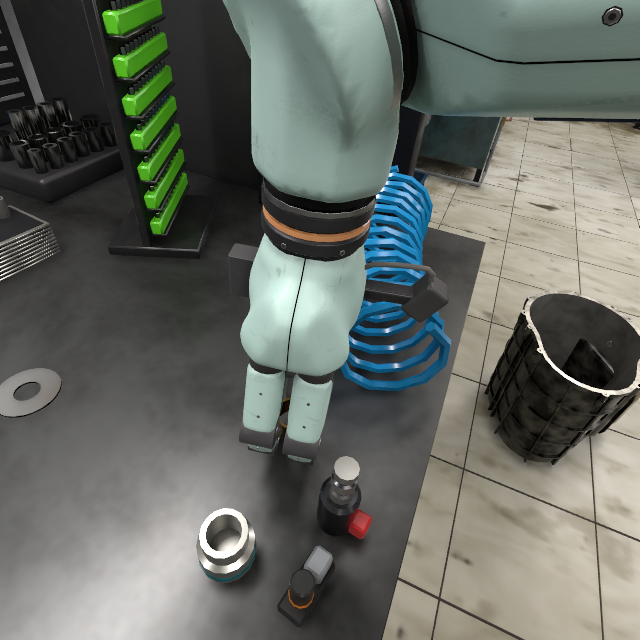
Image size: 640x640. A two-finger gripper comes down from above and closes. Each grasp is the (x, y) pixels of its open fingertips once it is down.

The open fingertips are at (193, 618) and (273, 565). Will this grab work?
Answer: No

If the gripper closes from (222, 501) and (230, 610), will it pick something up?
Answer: Yes

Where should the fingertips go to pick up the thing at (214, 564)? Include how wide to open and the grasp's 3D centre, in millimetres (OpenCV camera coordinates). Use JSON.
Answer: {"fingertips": [[182, 567], [270, 534]], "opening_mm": 62, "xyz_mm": [-65, 163, 293]}

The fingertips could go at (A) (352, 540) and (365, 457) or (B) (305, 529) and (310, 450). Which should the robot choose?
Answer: A

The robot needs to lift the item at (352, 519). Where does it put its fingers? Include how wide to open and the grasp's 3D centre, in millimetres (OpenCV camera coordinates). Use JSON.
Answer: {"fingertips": [[313, 526], [379, 470]], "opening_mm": 63, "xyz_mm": [20, 123, 287]}

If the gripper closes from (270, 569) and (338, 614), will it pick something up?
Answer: Yes

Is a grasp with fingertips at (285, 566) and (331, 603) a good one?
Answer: Yes

